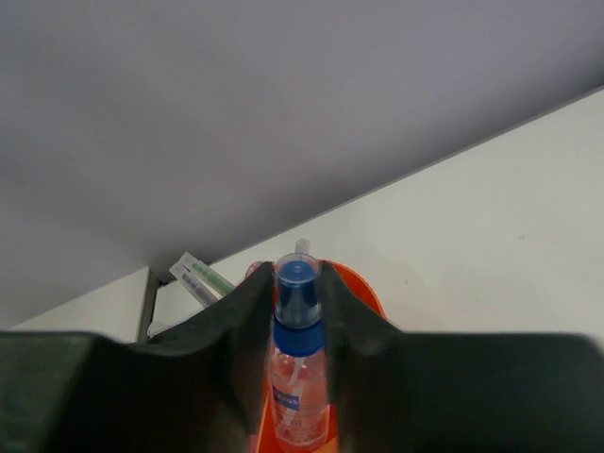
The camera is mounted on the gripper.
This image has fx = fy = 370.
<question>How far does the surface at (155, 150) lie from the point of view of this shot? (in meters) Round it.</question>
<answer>0.44 meters.</answer>
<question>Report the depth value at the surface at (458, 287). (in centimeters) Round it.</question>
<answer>34 centimeters.</answer>
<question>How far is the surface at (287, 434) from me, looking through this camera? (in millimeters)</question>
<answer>186 millimeters.</answer>
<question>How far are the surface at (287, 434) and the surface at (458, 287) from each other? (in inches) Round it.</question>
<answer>8 inches.</answer>
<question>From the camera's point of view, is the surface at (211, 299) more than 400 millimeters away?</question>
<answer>No.</answer>
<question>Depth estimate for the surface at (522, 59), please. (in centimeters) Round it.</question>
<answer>47 centimeters.</answer>
